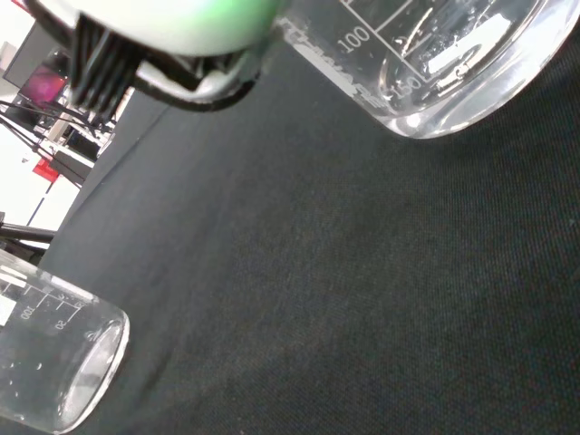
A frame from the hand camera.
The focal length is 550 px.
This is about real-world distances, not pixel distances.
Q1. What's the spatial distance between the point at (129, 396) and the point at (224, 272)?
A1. approximately 6.1 cm

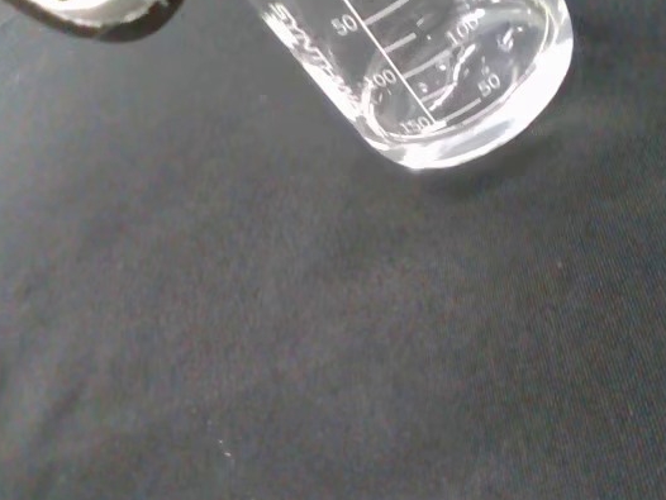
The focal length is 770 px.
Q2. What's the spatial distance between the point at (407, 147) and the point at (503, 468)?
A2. approximately 8.5 cm

